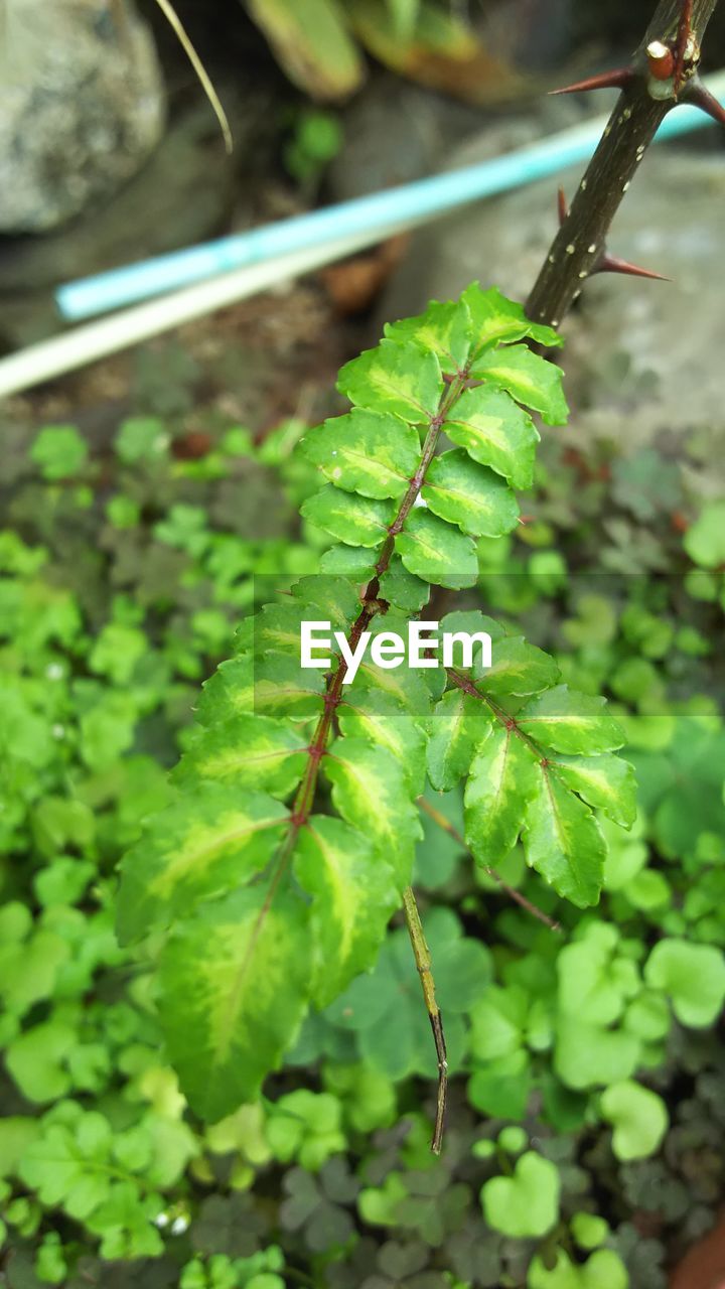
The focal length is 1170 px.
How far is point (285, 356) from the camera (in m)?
0.50
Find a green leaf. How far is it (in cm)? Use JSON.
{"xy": [234, 995], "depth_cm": 15.0}
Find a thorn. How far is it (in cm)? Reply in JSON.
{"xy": [600, 82], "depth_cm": 19.0}
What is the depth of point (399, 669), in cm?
18.7
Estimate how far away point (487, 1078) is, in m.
0.28
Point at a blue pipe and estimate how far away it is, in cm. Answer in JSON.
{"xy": [344, 217], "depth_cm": 46.0}
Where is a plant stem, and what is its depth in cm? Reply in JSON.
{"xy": [431, 1008], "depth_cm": 19.1}
